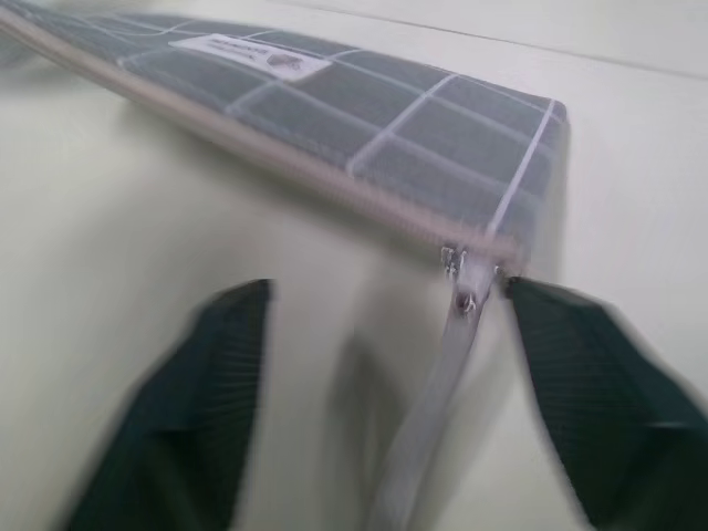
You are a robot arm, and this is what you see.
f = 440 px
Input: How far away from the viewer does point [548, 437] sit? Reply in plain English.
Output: Point [548, 437] has a depth from the camera of 79 mm.
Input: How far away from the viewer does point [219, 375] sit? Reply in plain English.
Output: Point [219, 375] has a depth from the camera of 68 mm.
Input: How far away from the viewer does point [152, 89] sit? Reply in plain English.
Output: Point [152, 89] has a depth from the camera of 125 mm.
